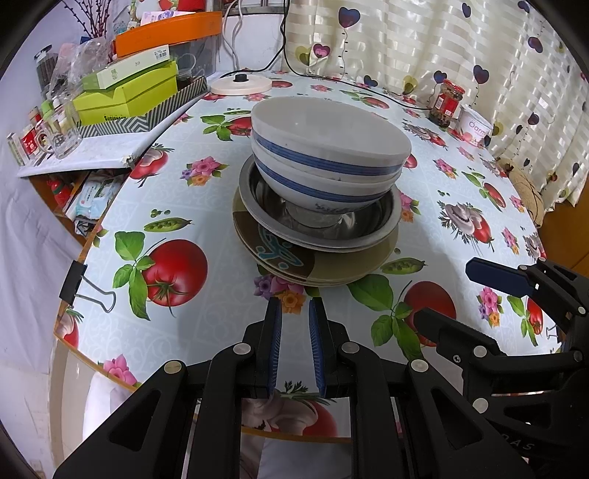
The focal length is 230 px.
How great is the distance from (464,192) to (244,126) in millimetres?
378

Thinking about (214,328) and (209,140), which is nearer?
(214,328)

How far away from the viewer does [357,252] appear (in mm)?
167

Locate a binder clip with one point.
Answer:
(73, 280)

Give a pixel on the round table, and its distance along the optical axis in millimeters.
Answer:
(206, 295), 176 millimeters

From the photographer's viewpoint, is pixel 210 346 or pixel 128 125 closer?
pixel 210 346

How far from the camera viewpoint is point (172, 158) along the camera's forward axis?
26.5 cm

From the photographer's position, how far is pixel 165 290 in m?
0.174

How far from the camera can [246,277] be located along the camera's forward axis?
188mm

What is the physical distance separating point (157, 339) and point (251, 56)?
2.380ft

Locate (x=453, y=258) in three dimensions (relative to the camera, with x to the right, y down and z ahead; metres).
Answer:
(0.189, 0.013, 0.218)

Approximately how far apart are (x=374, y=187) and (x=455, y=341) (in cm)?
9.5

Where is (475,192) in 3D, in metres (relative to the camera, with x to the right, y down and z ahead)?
(0.328, -0.099, 0.301)

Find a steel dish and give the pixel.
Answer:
(279, 217)

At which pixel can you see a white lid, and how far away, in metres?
[241,86], 0.390 metres

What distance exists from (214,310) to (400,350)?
0.522 ft

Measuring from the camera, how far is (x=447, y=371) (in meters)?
0.150

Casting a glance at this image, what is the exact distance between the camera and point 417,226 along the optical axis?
0.774 ft

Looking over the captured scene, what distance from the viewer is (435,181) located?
11.48 inches

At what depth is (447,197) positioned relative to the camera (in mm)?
275

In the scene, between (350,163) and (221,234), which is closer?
(350,163)
